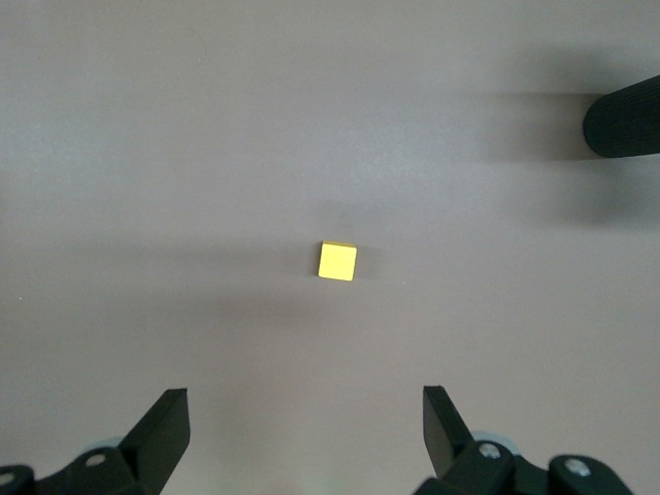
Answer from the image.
- left or right to line up w/ the yellow block at [337, 255]? Return JSON.
- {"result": "right"}
- Need depth of the yellow block at [337, 255] from the camera. Measure in metres. Round it. Return JSON.
- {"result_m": 0.58}
